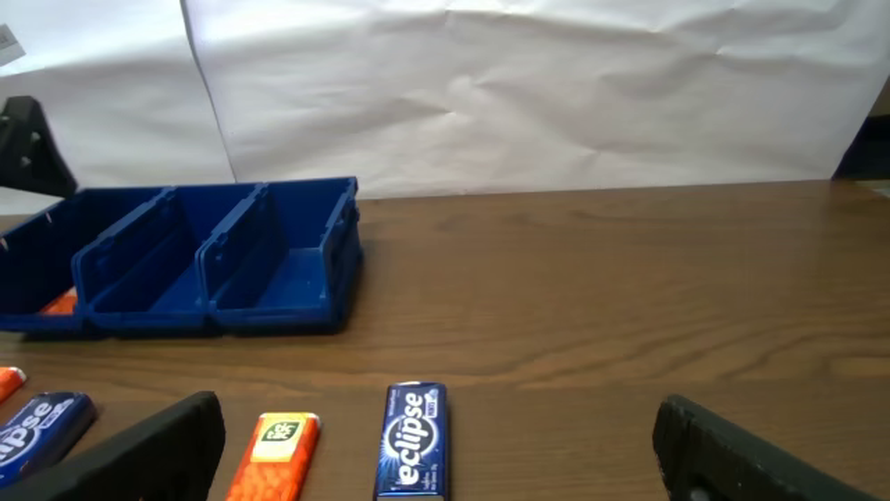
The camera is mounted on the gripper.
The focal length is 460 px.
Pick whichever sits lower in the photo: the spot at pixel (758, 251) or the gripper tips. the gripper tips
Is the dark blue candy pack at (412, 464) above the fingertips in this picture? no
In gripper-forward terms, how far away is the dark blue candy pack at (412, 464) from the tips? roughly 8.8 centimeters
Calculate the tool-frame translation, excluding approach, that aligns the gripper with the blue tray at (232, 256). left 18.1 centimeters, then down 10.8 centimeters
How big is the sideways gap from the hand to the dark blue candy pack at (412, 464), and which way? left 1.8 centimeters
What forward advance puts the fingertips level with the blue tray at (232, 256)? roughly 25.8 centimeters
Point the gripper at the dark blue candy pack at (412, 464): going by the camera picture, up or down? down
